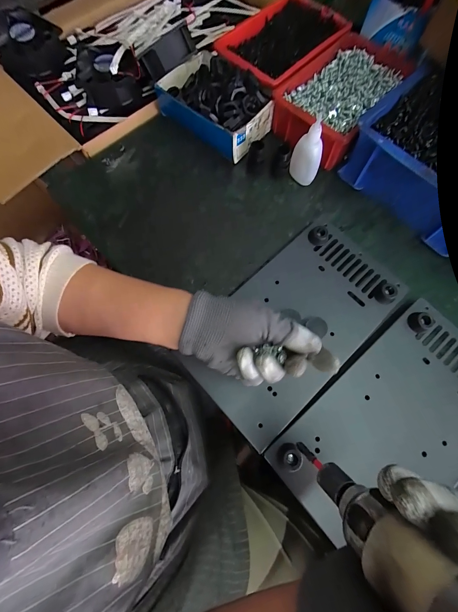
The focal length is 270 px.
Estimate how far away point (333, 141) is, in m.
0.380
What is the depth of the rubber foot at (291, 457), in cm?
27.1
